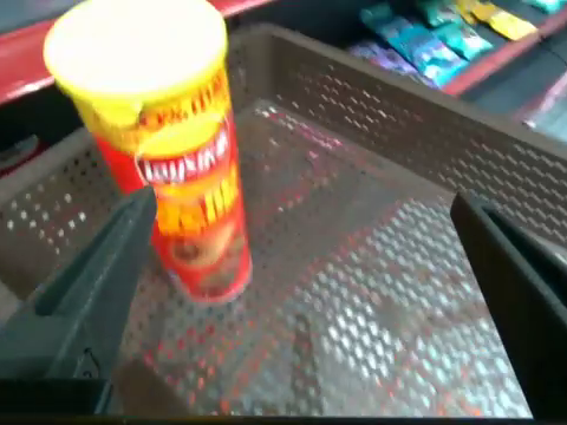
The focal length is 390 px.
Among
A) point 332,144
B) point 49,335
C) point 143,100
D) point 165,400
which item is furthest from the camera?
point 332,144

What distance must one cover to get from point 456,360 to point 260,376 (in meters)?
0.158

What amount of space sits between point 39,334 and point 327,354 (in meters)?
0.274

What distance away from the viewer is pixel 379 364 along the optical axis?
1.023 feet

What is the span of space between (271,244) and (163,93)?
0.221 meters

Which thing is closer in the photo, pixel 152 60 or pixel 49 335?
pixel 49 335

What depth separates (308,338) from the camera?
0.321 m

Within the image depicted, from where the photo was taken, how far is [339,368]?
30.9cm

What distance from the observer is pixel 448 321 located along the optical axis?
0.329 meters

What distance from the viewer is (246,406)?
0.945 ft

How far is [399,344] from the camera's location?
32.0 centimetres

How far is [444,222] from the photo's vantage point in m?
0.382

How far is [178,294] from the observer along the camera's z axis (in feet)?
1.103

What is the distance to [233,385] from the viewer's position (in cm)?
29.7

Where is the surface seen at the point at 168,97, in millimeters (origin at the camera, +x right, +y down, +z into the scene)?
(-50, -50, 167)

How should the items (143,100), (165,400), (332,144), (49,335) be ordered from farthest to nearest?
(332,144), (165,400), (143,100), (49,335)

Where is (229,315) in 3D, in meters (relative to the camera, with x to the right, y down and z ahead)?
(-0.046, 0.088, 0.328)

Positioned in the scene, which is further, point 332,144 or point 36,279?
point 332,144

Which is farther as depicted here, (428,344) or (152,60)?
(428,344)

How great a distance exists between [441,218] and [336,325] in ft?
0.502

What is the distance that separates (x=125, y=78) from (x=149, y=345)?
0.225m

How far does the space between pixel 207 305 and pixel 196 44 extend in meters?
0.222

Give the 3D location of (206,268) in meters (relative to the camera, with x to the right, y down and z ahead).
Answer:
(-0.057, 0.042, 0.286)
